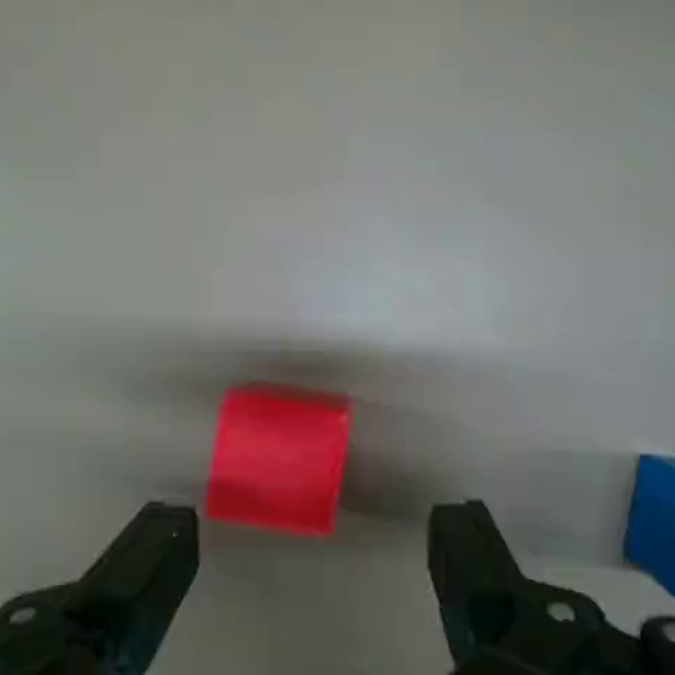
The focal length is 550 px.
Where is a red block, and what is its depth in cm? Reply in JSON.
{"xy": [280, 450], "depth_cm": 20.4}
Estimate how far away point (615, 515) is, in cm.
25.1
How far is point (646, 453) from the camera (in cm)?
25.0
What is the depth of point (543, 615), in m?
0.093
